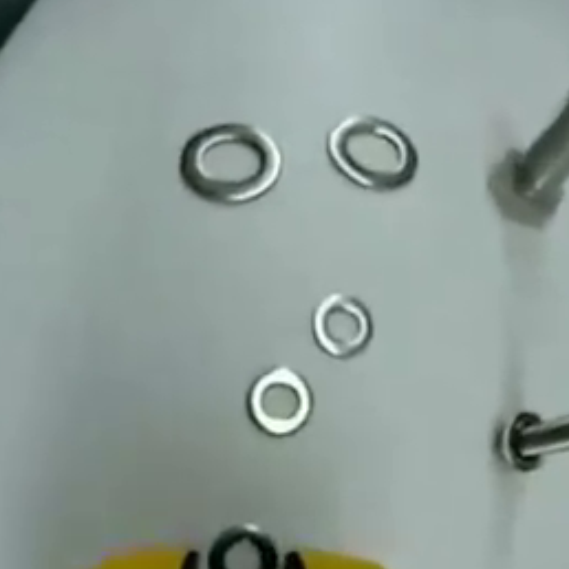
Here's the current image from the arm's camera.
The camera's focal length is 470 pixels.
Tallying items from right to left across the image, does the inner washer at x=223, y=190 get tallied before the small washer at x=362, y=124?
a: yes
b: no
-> b
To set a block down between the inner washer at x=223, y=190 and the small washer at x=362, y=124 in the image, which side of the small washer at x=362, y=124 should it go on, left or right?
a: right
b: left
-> b
